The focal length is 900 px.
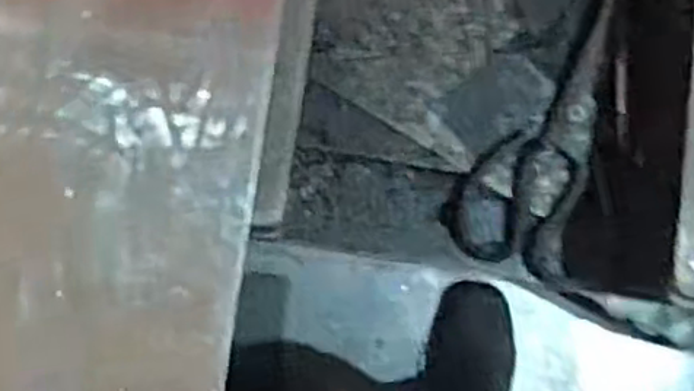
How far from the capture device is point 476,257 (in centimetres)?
66.5

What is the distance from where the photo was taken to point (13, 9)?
0.542m

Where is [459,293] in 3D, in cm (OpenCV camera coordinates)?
(15.5, 13.7, 135.2)

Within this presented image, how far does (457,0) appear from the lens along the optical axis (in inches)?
26.19

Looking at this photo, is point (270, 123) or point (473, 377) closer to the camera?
point (270, 123)

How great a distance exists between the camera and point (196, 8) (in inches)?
22.27

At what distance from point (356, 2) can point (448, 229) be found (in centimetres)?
17.6

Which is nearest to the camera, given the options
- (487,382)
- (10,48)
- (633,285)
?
(10,48)

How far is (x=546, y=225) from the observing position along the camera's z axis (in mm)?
666

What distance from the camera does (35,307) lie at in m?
0.546

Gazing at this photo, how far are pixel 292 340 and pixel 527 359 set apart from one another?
333 millimetres

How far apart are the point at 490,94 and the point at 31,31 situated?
1.061 ft

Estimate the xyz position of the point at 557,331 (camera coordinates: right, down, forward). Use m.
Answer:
(0.302, 0.197, 1.427)

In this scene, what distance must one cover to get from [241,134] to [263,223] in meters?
0.057

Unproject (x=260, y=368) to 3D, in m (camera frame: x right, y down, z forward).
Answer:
(-0.136, 0.260, 1.393)

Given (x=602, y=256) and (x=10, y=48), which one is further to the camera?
(x=602, y=256)

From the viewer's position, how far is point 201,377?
55.4cm

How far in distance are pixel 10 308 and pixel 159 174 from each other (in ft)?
0.409

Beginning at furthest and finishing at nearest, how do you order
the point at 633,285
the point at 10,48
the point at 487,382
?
1. the point at 487,382
2. the point at 633,285
3. the point at 10,48

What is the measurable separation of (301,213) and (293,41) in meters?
0.137

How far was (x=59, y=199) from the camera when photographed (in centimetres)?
54.6

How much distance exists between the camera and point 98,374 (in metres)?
0.549
